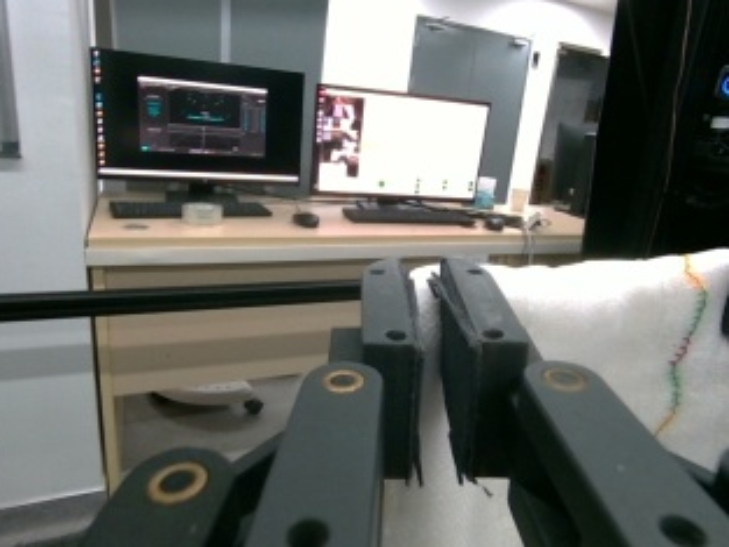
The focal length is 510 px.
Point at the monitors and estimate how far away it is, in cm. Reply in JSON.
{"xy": [287, 124], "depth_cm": 162.7}
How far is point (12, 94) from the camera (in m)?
0.968
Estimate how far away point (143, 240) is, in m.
1.166
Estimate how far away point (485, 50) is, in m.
4.938
